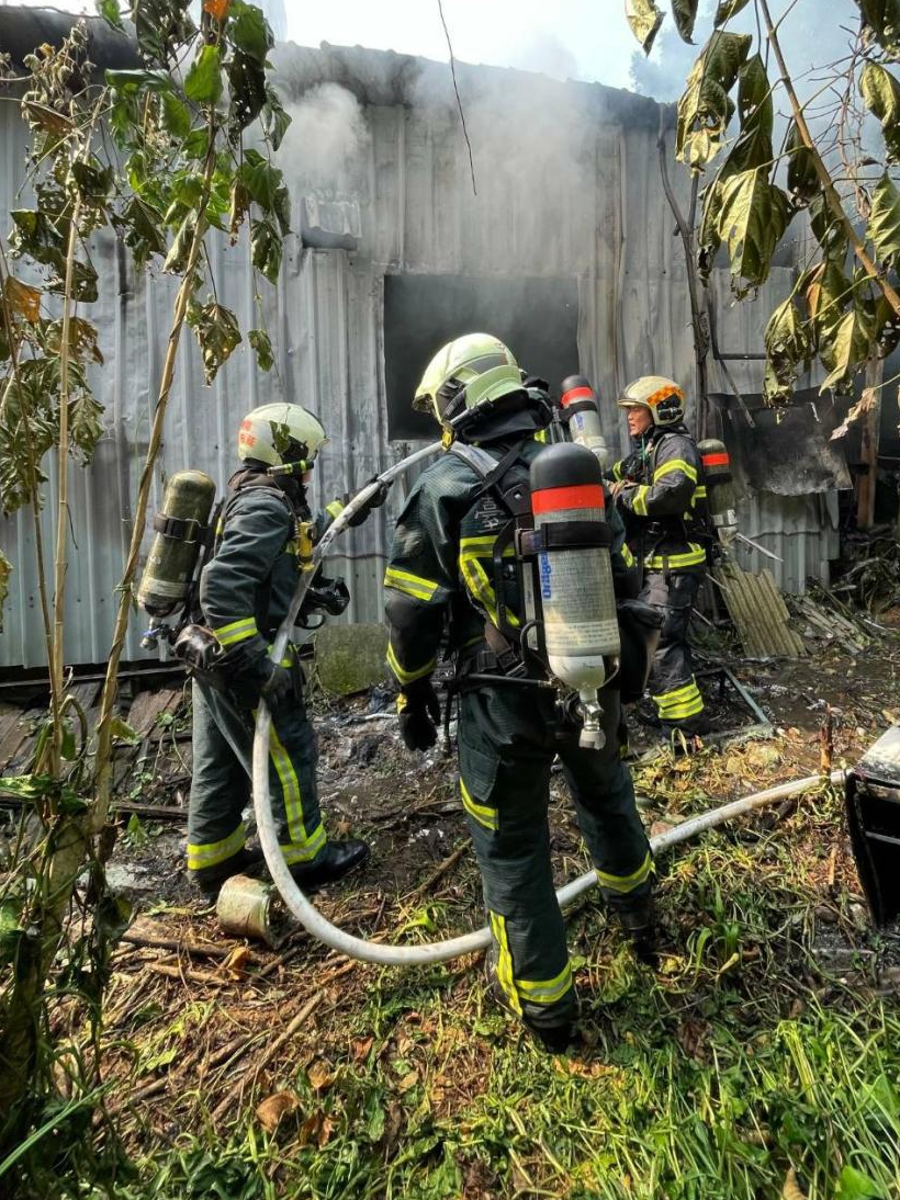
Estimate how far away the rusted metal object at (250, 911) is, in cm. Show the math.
Endpoints: (215, 903), (294, 927)
Actual span ~ 32.6 cm
Apparent span = sqrt((294 - 215)**2 + (927 - 903)**2) = 83 px
Focal length ~ 670 px
Distance = focal length * actual span / apparent span = 670 * 32.6 / 83 = 263.2 cm
